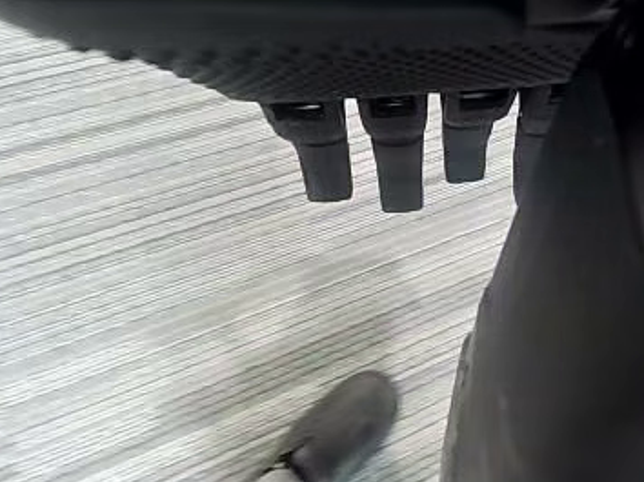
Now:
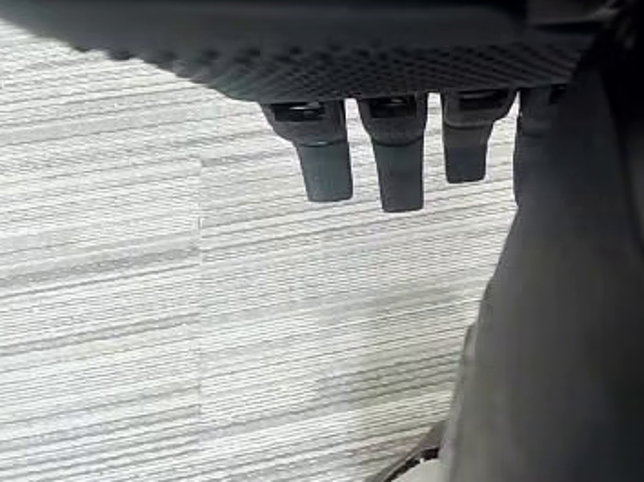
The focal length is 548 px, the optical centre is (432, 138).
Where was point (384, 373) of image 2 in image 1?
[233, 383]
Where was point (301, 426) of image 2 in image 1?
[141, 460]
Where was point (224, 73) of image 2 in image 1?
on the gripper
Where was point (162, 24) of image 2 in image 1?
on the gripper
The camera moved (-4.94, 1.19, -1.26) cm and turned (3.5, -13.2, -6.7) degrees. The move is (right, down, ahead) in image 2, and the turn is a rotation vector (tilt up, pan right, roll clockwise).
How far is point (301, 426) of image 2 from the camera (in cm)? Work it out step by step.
In image 1: (141, 460)
Lens distortion: small
Without the rotation = (141, 460) rotated by (-3.5, 13.2, 6.7) degrees = (246, 445)
Parallax in x = 246 - 301 = -55 px
Pixels from centre = 246 - 432 = -186 px
Depth = (focal length × move right - pixels from centre × move ahead) / parallax = (548 × (-4.94) - (-186) × (-1.26)) / (-55) = (-2707.12 - 234.36) / (-55) = -2941.48 / (-55) = 53.5 cm
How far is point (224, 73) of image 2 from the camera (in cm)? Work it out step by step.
In image 1: it moves with the camera, so can't triangulate
Depth by eye ≈ 8.2 cm
